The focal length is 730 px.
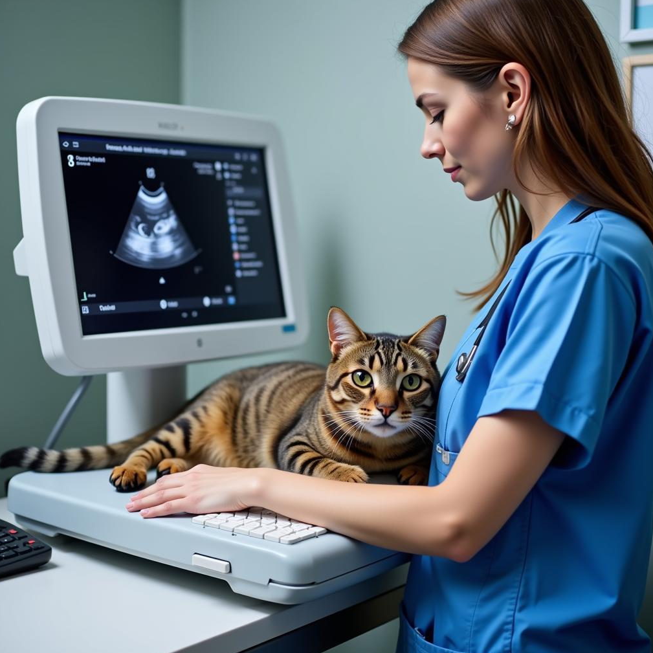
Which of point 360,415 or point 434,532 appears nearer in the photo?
point 434,532

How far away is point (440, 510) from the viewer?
0.79 m

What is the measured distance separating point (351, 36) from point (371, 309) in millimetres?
595

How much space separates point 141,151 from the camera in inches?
51.0

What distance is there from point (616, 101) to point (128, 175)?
795 mm

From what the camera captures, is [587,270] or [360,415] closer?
[587,270]

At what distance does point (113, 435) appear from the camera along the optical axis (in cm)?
142

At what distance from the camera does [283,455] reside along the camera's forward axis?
1.18m

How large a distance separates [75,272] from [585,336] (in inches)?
31.6

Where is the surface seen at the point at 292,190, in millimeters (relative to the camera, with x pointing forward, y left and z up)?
(1758, 81, 328)

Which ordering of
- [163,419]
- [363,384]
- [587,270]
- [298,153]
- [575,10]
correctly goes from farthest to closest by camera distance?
[298,153] > [163,419] > [363,384] > [575,10] > [587,270]

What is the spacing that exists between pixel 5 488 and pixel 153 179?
0.74 metres

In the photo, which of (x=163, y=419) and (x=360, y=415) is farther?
(x=163, y=419)

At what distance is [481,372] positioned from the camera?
0.87 metres

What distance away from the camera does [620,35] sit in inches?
48.4

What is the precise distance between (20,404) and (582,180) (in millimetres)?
1259

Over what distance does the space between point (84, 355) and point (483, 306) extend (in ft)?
2.06

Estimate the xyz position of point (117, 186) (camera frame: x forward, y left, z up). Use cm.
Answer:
(125, 36, 24)

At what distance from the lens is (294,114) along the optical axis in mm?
1713

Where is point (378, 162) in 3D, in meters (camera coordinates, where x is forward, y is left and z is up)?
(1.57, -0.11, 0.35)

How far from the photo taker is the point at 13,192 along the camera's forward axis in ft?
5.08

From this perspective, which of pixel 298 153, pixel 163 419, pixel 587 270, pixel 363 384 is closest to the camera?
pixel 587 270

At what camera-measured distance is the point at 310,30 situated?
1653 mm
